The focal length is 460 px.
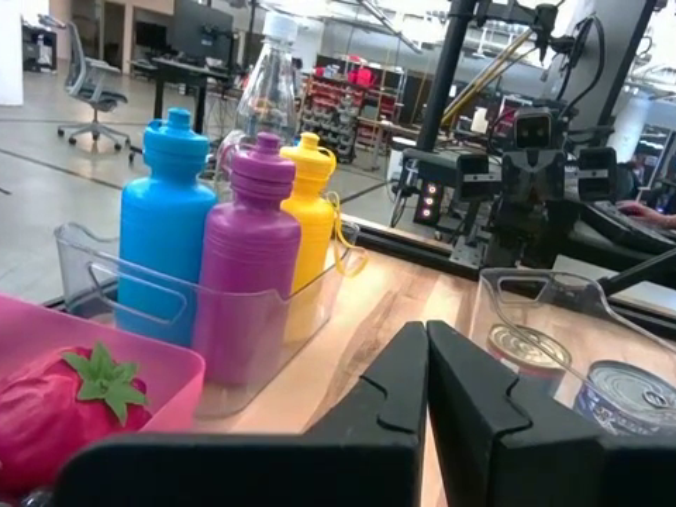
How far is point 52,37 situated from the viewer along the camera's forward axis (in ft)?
18.949

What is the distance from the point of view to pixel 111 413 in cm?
23.1

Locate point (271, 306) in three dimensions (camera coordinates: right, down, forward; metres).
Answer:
(-0.049, 0.040, 0.349)

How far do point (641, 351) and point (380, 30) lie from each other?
5159 mm

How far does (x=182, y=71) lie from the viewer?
13.650ft

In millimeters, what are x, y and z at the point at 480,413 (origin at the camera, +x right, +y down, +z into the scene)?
(21, 23, 63)

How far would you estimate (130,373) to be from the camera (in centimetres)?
24.5

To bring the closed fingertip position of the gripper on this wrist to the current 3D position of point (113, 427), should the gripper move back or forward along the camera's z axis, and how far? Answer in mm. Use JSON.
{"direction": "forward", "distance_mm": 123}

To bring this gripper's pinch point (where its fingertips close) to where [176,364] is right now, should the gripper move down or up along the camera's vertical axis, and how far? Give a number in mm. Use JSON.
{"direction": "down", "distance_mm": 50}

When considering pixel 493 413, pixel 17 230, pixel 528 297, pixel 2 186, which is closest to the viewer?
pixel 493 413

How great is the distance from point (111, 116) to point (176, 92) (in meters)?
0.878

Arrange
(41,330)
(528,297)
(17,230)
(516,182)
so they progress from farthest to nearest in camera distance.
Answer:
(17,230), (528,297), (516,182), (41,330)

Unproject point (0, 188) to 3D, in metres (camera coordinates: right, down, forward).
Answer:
(-2.296, -0.448, 3.357)

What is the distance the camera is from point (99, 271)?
36.9 centimetres

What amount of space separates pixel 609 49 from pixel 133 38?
5439 millimetres

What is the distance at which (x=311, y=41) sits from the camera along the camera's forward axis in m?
5.237

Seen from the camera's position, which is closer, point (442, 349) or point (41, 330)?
point (442, 349)

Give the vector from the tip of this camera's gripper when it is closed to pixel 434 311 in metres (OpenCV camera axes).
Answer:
(0.105, 0.056, 0.477)

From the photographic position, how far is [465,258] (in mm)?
763

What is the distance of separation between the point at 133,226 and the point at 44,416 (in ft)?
0.593

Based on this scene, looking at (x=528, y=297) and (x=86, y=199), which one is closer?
(x=528, y=297)

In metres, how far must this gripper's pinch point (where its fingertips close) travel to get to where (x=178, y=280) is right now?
0.240

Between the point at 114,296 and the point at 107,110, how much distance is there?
5.388 m

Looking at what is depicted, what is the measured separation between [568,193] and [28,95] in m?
6.642

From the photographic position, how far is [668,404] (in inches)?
13.28

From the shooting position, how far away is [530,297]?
2.323 ft
